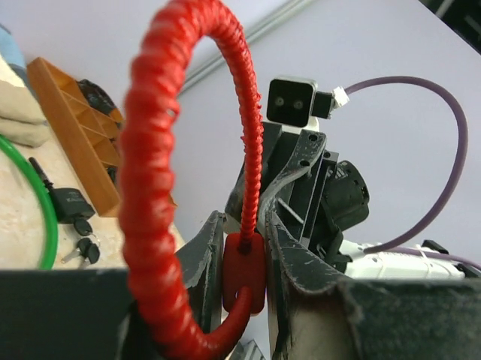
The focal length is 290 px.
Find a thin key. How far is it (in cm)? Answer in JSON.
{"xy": [83, 245], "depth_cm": 41.4}
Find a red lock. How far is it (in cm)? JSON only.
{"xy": [244, 269], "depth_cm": 11.2}
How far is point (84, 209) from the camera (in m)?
0.435
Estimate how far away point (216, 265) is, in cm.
10.2
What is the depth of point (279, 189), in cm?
18.4
